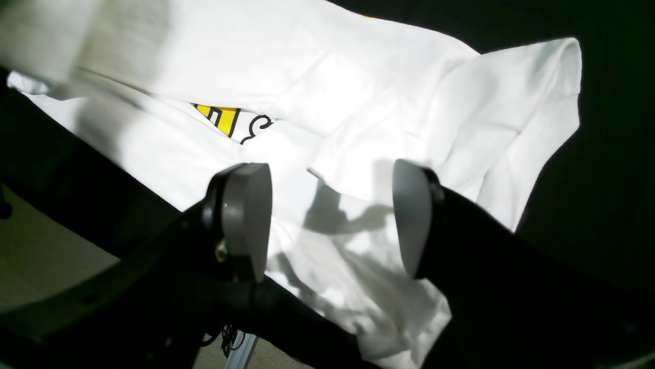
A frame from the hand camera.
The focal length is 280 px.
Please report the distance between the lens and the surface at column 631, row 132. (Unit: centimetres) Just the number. 23.2
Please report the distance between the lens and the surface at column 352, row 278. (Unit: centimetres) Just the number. 21.7
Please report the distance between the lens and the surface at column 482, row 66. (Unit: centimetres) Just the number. 21.7
